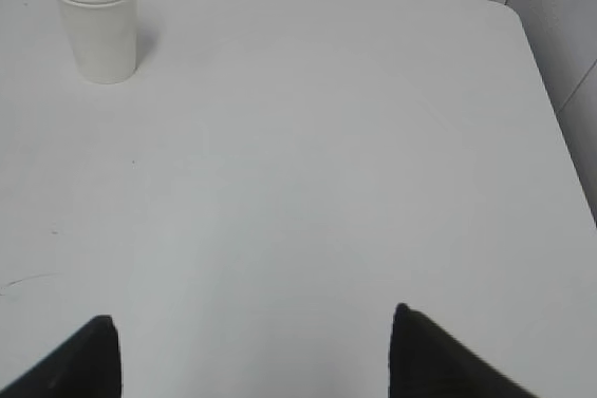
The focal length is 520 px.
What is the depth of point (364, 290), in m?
0.375
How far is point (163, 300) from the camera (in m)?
0.352
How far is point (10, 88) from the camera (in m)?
0.461
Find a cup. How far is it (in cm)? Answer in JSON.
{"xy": [101, 39], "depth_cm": 43.7}
